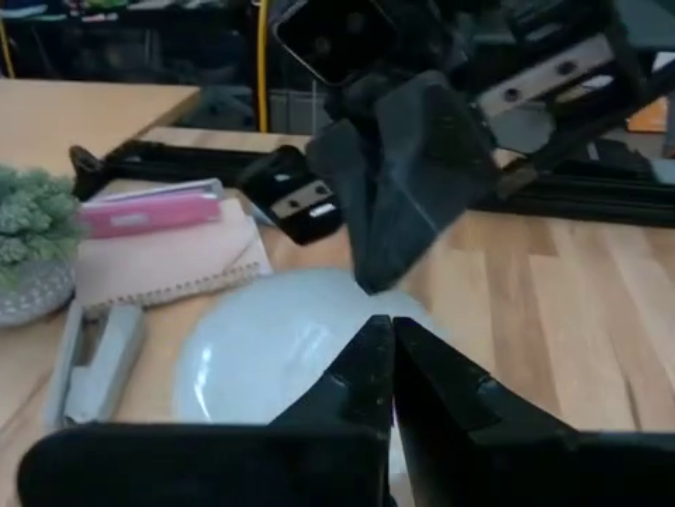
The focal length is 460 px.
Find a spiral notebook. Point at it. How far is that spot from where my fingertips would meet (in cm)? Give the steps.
Where the fingertips would meet: pixel (378, 338), depth ≈ 11.0 cm
Spiral notebook: pixel (145, 269), depth ≈ 44.7 cm
Forward = object depth − fingertip depth = 44.7 − 11.0 = 33.7 cm
Right of the fingertips ≈ -19.8 cm
Down from the fingertips ≈ -0.8 cm
Total distance = √(forward² + right² + down²) = √(33.7² + (-19.8)² + (-0.8)²) = 39.1 cm
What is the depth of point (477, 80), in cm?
17.7
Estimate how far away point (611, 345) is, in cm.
37.5
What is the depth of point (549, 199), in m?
0.533
